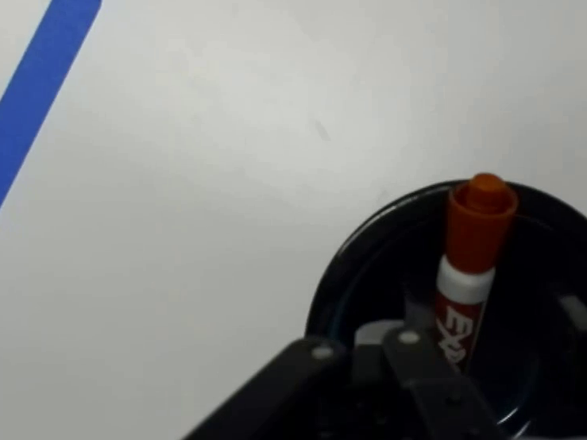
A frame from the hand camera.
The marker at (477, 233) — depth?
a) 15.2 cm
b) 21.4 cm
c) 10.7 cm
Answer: a)
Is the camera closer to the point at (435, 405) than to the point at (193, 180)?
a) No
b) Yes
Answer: b)
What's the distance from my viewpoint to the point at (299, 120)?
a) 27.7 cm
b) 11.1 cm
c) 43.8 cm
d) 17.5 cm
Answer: a)
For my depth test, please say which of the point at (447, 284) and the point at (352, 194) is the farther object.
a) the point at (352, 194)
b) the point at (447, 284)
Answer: a)
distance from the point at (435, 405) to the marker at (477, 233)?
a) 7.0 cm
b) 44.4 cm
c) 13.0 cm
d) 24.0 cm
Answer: a)
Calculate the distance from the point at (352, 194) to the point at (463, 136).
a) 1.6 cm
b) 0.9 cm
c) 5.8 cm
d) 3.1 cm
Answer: c)
